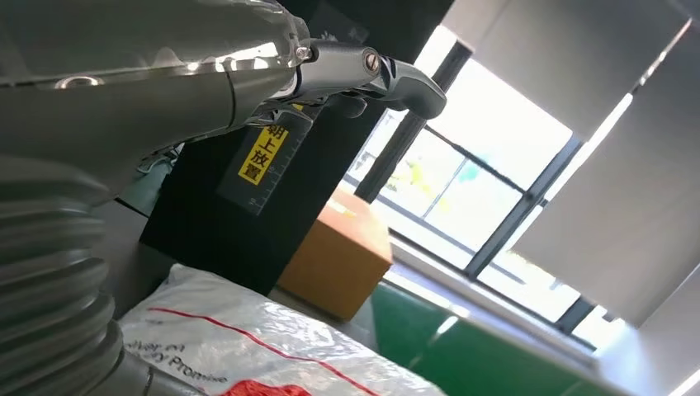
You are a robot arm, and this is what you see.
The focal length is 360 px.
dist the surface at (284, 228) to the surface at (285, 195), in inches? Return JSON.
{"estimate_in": 1.5}
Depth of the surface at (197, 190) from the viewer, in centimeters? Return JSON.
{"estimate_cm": 37.4}
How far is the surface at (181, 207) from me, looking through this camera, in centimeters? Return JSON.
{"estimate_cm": 38.1}
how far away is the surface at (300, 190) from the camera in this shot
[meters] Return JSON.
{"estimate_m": 0.374}
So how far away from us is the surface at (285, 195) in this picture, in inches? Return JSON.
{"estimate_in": 14.8}
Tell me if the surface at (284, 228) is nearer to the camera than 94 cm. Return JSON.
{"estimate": true}
